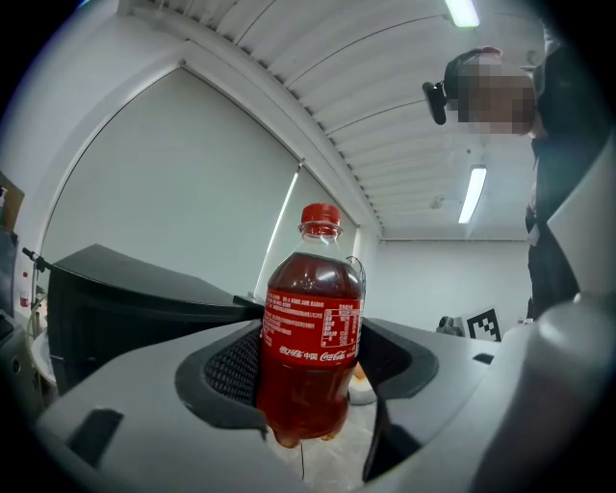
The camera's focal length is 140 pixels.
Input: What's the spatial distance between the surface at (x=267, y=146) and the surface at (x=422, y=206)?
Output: ~2.68 m.
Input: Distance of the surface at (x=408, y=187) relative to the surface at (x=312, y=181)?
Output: ~1.55 m.
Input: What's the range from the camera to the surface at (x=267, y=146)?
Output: ~1.31 m.
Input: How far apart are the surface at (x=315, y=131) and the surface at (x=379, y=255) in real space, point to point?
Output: ~3.05 m.
